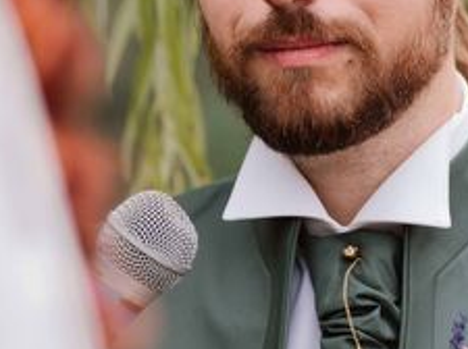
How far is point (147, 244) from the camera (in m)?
2.379
